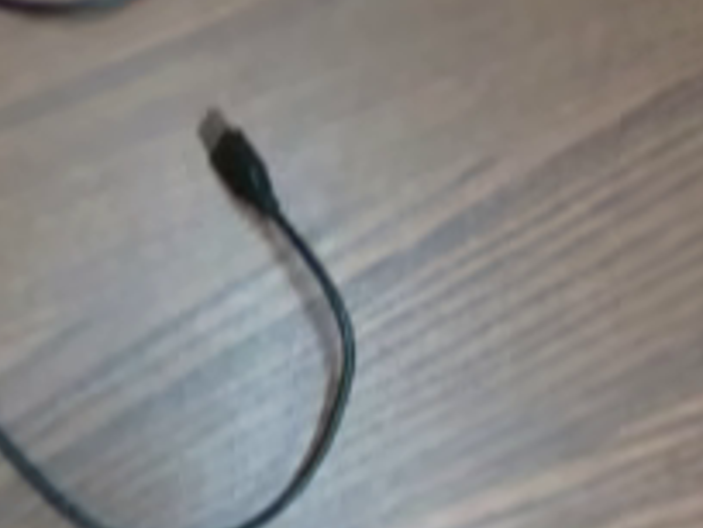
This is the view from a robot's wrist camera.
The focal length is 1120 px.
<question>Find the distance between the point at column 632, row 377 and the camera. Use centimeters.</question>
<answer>45.3 cm</answer>
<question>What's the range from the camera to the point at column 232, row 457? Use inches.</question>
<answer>16.6 in</answer>
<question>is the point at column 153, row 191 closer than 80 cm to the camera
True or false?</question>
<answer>True</answer>
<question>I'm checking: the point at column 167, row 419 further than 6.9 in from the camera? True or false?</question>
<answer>True</answer>
